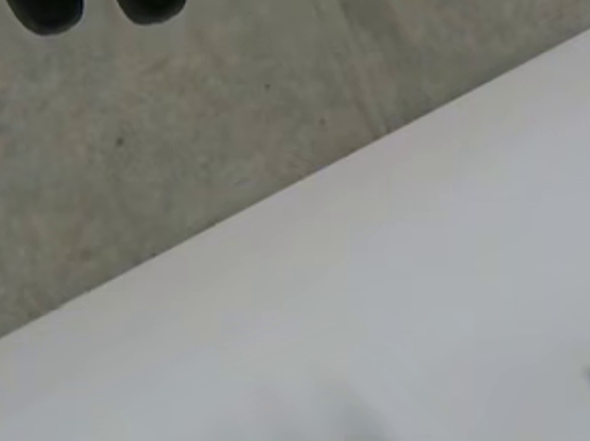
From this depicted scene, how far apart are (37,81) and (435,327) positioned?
391mm

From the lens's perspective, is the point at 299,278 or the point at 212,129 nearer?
the point at 299,278

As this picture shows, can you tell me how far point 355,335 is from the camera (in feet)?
1.398

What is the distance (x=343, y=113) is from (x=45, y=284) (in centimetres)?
28.9

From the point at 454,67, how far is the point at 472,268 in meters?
0.335

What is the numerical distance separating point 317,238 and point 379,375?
19.3 cm

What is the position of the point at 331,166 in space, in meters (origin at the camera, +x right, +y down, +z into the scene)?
(0.033, -0.049, 0.697)

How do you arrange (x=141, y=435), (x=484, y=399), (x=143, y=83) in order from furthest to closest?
(x=143, y=83) → (x=141, y=435) → (x=484, y=399)

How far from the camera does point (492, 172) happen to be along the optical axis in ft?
1.757

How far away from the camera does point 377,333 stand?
41.6 centimetres

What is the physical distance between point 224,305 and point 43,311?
0.211 m

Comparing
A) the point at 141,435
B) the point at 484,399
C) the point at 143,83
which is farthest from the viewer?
the point at 143,83

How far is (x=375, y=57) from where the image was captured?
0.695 metres

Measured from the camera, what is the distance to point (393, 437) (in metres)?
0.338

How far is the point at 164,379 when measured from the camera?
1.558 feet

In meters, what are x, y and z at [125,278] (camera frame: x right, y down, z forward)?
(-0.137, 0.047, 0.662)

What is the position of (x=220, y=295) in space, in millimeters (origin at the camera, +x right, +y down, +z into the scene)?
(-50, 50, 551)

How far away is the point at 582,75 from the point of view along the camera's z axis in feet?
2.050

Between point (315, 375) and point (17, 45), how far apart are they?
14.70 inches

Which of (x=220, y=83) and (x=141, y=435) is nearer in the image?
(x=141, y=435)

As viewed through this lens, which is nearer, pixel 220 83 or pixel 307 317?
pixel 307 317

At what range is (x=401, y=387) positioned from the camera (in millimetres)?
367

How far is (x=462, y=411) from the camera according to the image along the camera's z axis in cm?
33.2
